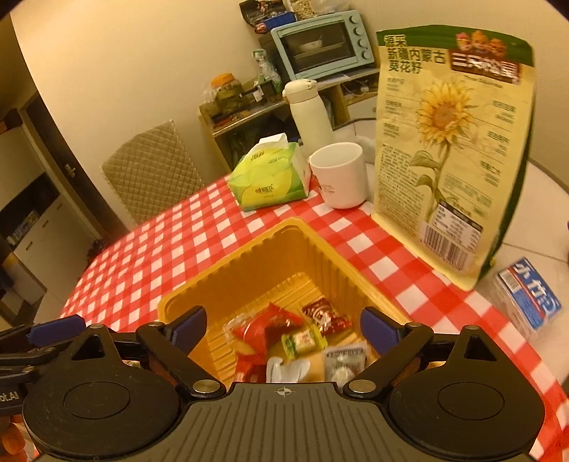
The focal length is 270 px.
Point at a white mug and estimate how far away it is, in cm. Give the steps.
Location: (336, 191)
Edge pixels: (317, 180), (366, 170)
Size in pixels = sqrt((366 - 317)^2 + (180 - 170)^2) = 50 px
Actual size ≈ 7.5 cm
Distance = focal length * actual size / size in pixels = 270 * 7.5 / 50 = 40.5 cm
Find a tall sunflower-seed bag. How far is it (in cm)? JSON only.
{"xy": [455, 98], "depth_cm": 18.5}
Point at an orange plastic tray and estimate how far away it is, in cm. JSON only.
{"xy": [287, 267], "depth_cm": 34.8}
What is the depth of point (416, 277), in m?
0.28
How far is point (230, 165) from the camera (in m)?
1.10
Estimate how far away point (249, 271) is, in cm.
33.5
